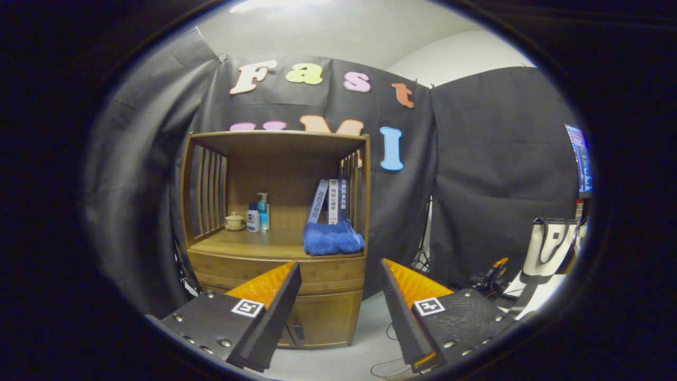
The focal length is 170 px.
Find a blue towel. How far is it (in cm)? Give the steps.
Pixel: (335, 238)
Opposite edges: (303, 239), (360, 235)
Span in pixels = √((360 - 303)² + (239 - 235)²) = 57 px
True span ≈ 16.4 cm
Depth = focal length · true span / span in pixels = 170 · 16.4 / 57 = 48.9 cm
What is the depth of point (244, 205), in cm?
71.7
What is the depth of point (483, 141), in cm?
73.8
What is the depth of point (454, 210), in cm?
94.6
